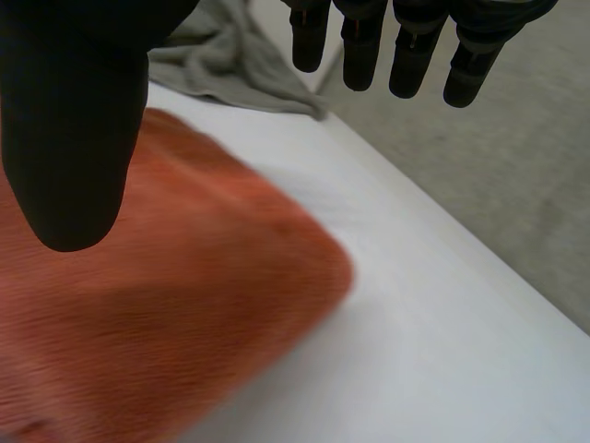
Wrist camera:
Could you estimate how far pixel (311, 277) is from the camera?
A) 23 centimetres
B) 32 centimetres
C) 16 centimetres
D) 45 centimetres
A
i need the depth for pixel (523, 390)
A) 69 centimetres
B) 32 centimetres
B
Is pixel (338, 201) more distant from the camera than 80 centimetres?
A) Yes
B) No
B
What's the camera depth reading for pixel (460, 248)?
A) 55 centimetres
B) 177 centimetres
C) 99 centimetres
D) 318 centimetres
A
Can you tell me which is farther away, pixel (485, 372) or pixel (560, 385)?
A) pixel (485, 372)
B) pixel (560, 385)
B
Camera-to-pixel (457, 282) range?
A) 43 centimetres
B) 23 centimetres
A
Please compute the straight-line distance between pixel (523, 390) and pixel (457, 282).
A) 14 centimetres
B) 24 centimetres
A
